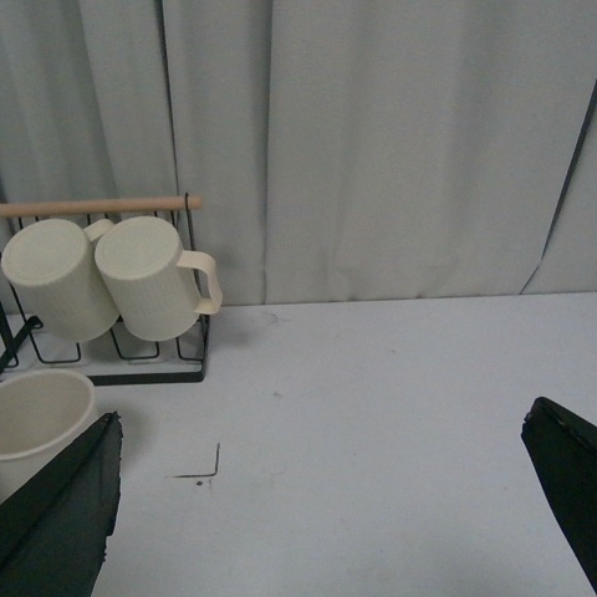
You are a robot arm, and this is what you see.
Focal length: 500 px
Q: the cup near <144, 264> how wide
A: 8.1 cm
